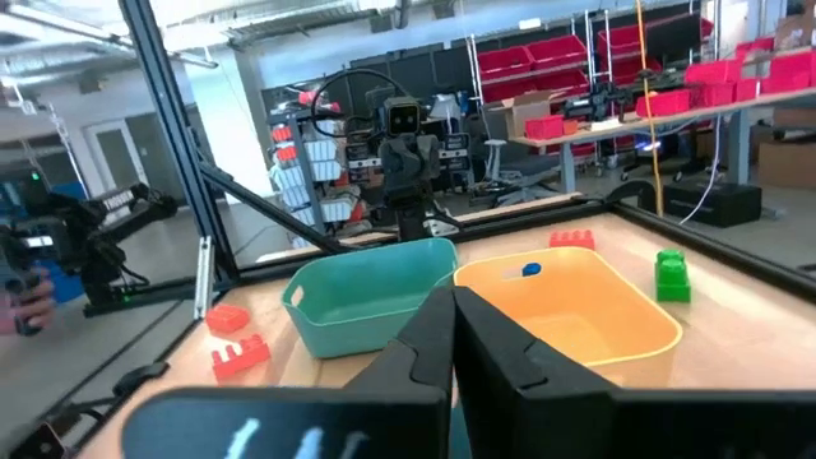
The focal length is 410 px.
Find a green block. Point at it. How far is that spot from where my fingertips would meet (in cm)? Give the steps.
Where the fingertips would meet: pixel (450, 300), depth ≈ 10.9 cm
Green block: pixel (672, 284), depth ≈ 42.9 cm
Forward = object depth - fingertip depth = 42.9 - 10.9 = 32.0 cm
Right of the fingertips ≈ 26.5 cm
Down from the fingertips ≈ 3.9 cm
Distance = sqrt(forward^2 + right^2 + down^2) = sqrt(32.0^2 + 26.5^2 + 3.9^2) = 41.7 cm
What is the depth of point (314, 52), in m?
4.601
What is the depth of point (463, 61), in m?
4.348
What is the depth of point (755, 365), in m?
0.321
